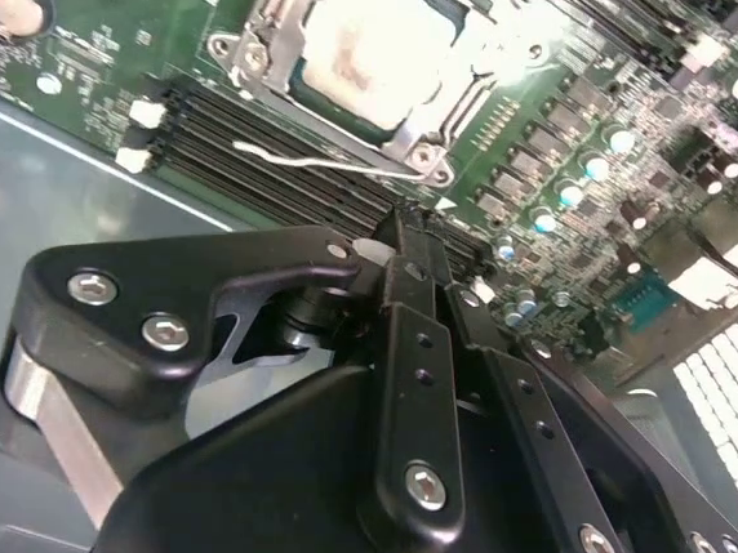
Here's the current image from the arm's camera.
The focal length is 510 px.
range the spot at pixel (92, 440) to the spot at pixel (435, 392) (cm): 4.8
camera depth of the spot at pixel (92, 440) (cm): 6.4
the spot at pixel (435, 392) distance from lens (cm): 8.0
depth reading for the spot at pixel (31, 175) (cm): 19.9
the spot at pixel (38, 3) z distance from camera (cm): 16.8
